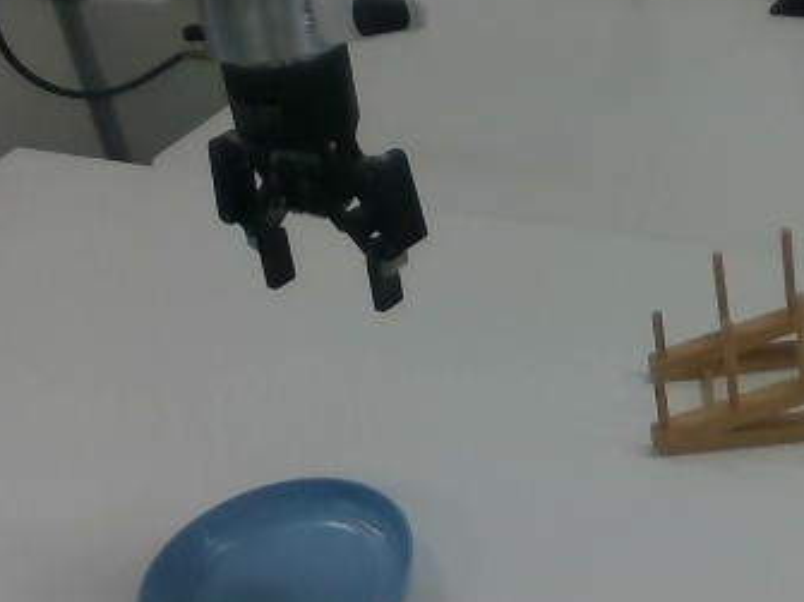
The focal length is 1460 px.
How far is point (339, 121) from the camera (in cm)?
86.3
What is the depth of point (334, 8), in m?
0.826
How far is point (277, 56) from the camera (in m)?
0.823
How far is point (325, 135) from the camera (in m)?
0.859
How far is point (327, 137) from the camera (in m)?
0.860
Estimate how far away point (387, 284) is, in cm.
90.0
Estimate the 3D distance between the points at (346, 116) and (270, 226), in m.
0.116
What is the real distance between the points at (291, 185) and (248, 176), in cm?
5.6
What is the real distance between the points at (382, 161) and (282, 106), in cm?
6.6
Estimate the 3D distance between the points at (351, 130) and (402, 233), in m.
0.069
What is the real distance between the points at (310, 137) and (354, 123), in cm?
3.2
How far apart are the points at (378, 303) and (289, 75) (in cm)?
15.3
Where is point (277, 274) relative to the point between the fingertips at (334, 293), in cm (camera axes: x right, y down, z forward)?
-4.0, -1.3, 1.4
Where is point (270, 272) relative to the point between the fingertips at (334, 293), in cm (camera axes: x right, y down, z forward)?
-4.4, -1.4, 0.8
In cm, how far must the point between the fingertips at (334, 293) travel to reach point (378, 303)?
4.8
